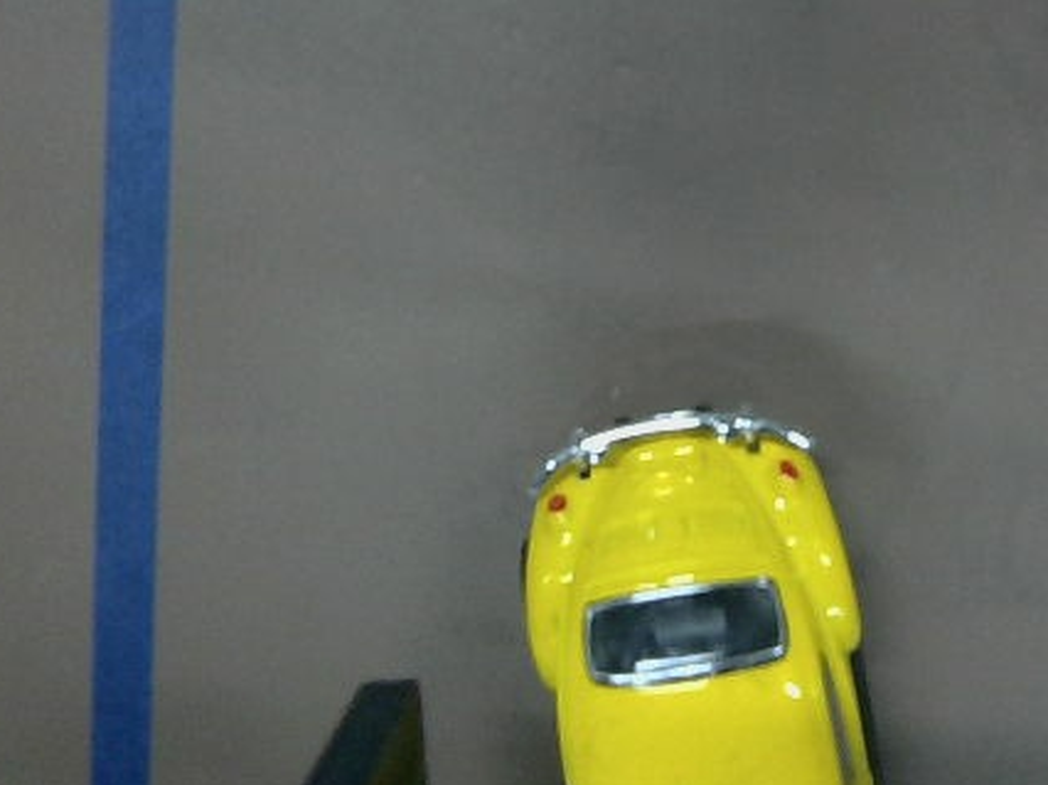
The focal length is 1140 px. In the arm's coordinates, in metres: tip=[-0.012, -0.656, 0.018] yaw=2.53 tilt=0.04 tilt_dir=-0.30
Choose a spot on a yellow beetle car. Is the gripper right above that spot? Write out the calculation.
Yellow beetle car: pixel (692, 609)
Spot straight below the gripper: (766, 707)
Gap right in the image ≈ -0.009 m
Gap up in the image ≈ 0.019 m
Image right, in the arm's axes = (cos(yaw), sin(yaw)) = (cos(2.53), sin(2.53)) = (-0.819, 0.574)
Image up, in the arm's axes = (-sin(yaw), cos(yaw)) = (-0.574, -0.819)
Move = gap right × image right + gap up × image up = -0.009 × (-0.819, 0.574) + 0.019 × (-0.574, -0.819) = (-0.004, -0.021) m
Goal = tip + move = (-0.012, -0.656) + (-0.004, -0.021) = (-0.016, -0.677) m
Distance to move = √((-0.004)² + (-0.021)²) = 0.021 m
Lined up (within 0.02 m)? 0.021 ≥ 0.02, so no
